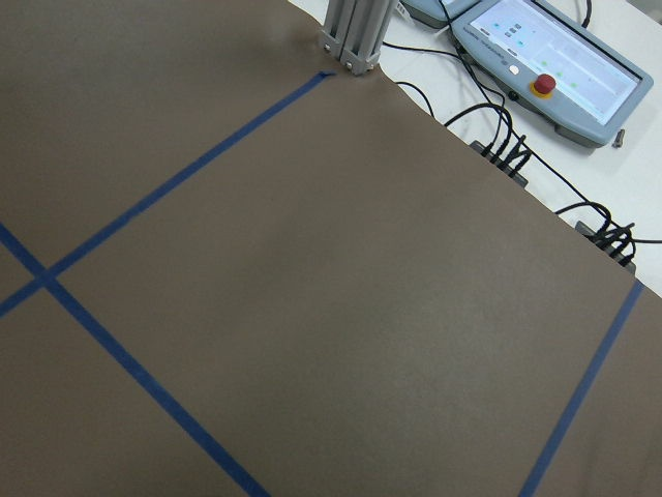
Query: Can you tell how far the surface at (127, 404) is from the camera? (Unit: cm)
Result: 35.0 cm
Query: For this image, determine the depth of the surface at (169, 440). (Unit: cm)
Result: 34.5 cm
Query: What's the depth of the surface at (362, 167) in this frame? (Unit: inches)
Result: 19.3 in
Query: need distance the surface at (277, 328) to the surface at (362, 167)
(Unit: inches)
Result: 7.6 in
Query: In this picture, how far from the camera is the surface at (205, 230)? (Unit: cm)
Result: 42.4 cm
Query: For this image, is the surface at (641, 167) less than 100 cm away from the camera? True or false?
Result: true
